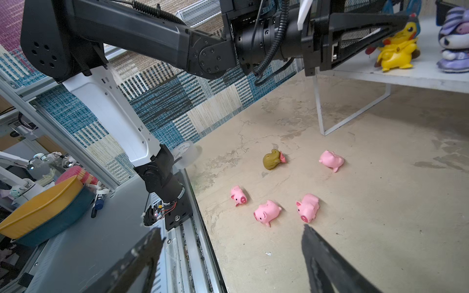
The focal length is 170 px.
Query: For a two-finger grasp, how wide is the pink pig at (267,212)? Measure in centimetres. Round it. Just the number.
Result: 3
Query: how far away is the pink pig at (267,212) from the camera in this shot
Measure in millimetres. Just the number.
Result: 299
